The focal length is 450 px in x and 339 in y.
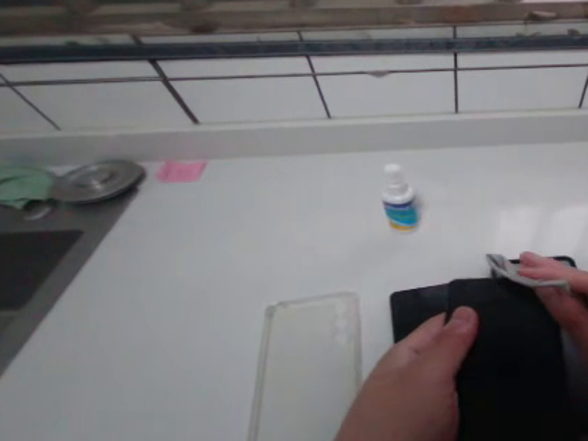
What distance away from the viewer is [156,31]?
0.463 m

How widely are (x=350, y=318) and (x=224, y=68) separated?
343mm

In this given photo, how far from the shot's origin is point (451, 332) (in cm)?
27.8

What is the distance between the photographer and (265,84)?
0.503m

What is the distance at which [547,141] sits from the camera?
46.1 cm

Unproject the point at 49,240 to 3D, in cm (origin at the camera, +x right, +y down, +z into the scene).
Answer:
(-21.7, 1.7, 56.1)

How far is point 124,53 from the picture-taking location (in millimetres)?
488

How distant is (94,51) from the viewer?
1.621 ft

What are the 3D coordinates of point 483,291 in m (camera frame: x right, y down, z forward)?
(0.129, 0.070, 0.307)

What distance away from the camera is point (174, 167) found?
595mm

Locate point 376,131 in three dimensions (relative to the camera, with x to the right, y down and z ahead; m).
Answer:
(0.090, -0.135, 0.516)

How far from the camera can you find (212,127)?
564 millimetres

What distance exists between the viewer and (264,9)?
1.383 ft

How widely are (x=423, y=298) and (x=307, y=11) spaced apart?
366mm
